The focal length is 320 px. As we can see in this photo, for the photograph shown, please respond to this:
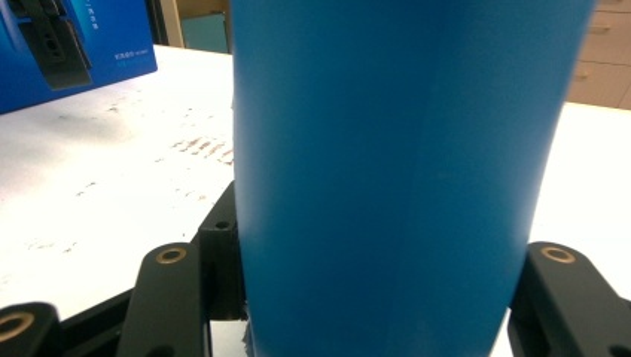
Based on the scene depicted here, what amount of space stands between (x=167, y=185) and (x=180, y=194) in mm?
18

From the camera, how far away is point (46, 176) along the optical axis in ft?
0.829

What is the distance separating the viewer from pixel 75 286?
0.168 meters

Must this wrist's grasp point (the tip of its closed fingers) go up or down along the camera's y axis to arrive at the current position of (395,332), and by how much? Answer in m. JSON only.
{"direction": "down", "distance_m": 0.021}

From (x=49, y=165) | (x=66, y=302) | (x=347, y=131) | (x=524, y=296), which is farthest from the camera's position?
(x=49, y=165)

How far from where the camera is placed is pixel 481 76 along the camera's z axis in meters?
0.041

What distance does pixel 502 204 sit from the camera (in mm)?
50

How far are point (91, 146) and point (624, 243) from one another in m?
0.423

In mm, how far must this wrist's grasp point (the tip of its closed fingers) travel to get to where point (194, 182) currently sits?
173

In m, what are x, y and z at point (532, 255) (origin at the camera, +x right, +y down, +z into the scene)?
(0.048, 0.017, 0.071)

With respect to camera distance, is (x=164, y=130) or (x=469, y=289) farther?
(x=164, y=130)

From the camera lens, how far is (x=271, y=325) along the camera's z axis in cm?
6.5

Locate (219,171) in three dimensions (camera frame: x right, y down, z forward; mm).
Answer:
(-78, -5, 264)

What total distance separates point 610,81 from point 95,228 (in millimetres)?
2240

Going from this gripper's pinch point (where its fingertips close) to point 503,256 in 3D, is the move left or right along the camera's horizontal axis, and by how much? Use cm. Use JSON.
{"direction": "right", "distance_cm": 2.4}

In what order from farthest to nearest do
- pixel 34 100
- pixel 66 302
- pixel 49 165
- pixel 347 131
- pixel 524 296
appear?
pixel 34 100 > pixel 49 165 > pixel 66 302 > pixel 524 296 > pixel 347 131

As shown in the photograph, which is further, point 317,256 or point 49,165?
point 49,165

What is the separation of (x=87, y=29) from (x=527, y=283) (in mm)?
506

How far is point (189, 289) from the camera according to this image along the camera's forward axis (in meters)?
0.064

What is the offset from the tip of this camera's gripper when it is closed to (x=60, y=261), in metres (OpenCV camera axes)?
(-0.154, 0.041, 0.070)

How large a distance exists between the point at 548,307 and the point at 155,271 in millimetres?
79

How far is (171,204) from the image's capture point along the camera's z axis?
227 millimetres

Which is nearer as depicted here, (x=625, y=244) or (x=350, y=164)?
(x=350, y=164)

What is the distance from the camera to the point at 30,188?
0.240 meters

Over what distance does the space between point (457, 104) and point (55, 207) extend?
0.884ft

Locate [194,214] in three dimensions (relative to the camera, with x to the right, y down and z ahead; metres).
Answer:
(-0.082, 0.025, 0.219)

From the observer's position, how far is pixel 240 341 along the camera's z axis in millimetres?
140
